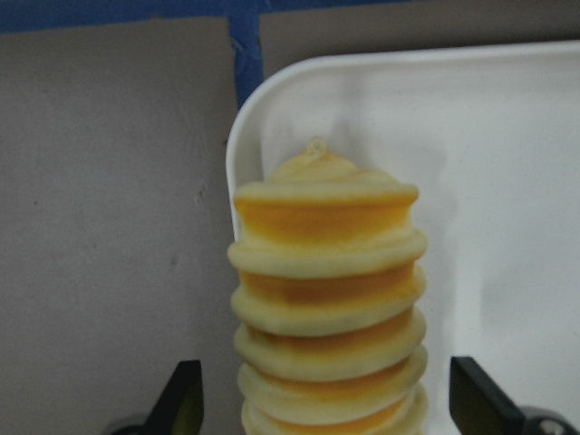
[request] How much farther than the surface at (x=344, y=94) is the surface at (x=442, y=406) from the camera? Tell me briefly.
[reply] Roughly 0.045 meters.
[request] Can you see whether the bread @ (x=326, y=273) or the surface at (x=469, y=202) is farther from the camera? Tell me briefly.
[reply] The surface at (x=469, y=202), I'd say.
[request] Camera-wise, the surface at (x=391, y=267) or the surface at (x=379, y=126), which is closer? Answer in a sentence.
[reply] The surface at (x=391, y=267) is closest.
[request] What is the depth value of the surface at (x=551, y=240)? Answer in a sentence.
[reply] It's 0.158 meters away.
[request] For this image, determine the depth of the surface at (x=333, y=383). Tell me briefly.
[reply] Maybe 0.128 meters.
